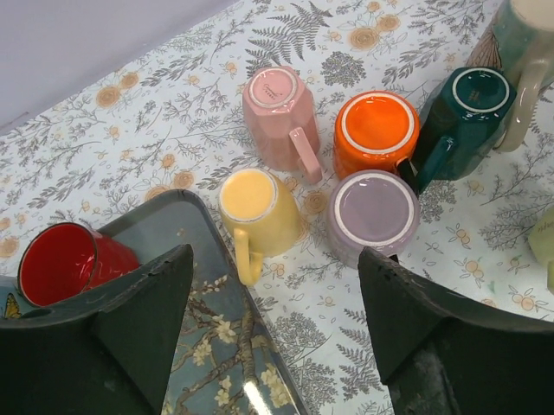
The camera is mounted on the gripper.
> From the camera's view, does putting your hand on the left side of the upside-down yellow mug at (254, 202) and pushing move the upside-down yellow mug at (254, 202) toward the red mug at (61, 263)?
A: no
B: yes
A
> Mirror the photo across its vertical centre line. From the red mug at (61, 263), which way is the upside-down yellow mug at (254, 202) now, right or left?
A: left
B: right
A
